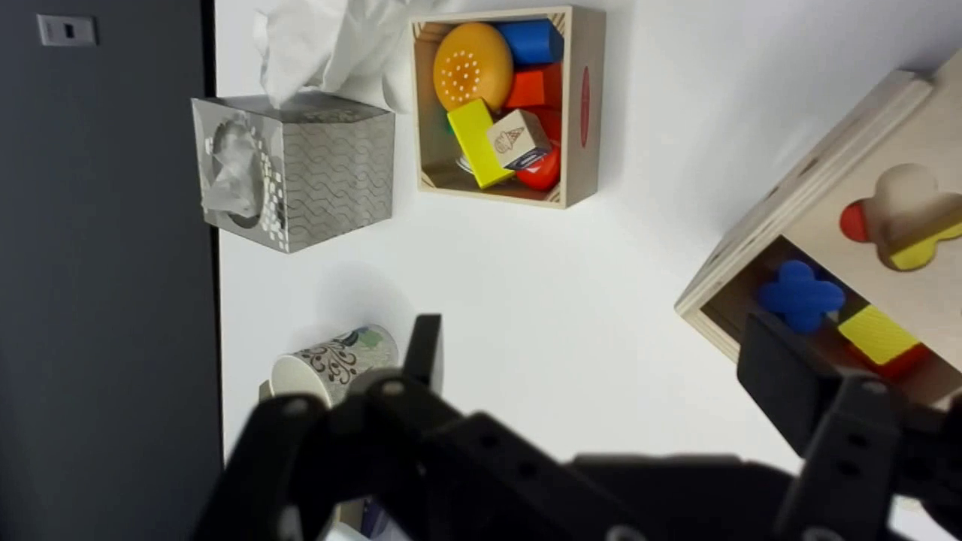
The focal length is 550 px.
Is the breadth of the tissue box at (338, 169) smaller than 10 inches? yes
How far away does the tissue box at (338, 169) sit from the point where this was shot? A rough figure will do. 47 centimetres
